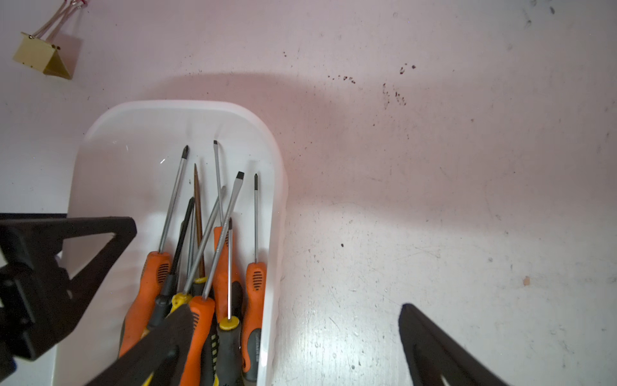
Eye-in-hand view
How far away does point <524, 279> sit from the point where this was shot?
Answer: Approximately 161 mm.
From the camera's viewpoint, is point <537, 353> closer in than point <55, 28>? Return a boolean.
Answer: True
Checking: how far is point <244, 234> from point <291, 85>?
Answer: Approximately 138 mm.
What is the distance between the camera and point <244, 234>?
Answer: Approximately 202 mm.
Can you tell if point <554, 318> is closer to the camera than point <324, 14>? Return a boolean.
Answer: True
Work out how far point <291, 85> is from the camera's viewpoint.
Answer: Approximately 204 mm.
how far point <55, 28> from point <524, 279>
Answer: Approximately 536 mm.
